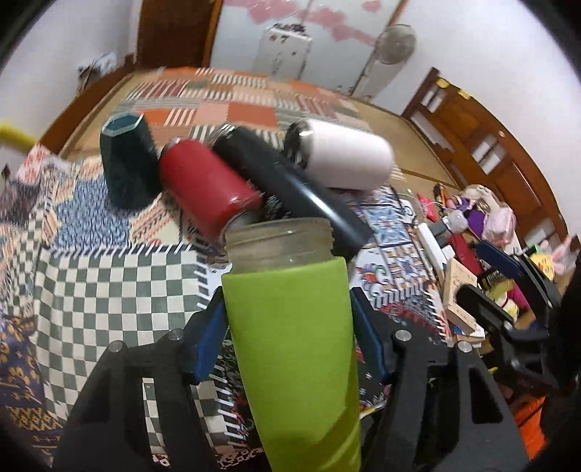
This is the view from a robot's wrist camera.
Report the depth value at the smooth lime-green cylindrical cup at x=291, y=345.
a. 0.086 m
b. 0.016 m
c. 0.049 m
d. 0.028 m
a.
Less than 1.8 m between the lens and pixel x=450, y=138?
a. No
b. Yes
b.
camera to pixel x=338, y=199 distance pls
a. 0.208 m
b. 0.130 m
a.
What's the depth of pixel x=130, y=102 in this frame?
a. 0.591 m
b. 0.316 m
c. 1.103 m
d. 0.169 m
a.
How far back from the lens is pixel x=269, y=271?
a. 0.090 m
b. 0.152 m
a.
How far back from the lens is pixel x=127, y=253?
a. 0.093 m
b. 0.175 m
b.
Can you tell how far pixel x=389, y=293 is from the camera?
a. 0.238 m
b. 0.387 m
c. 1.025 m
d. 0.630 m
a.
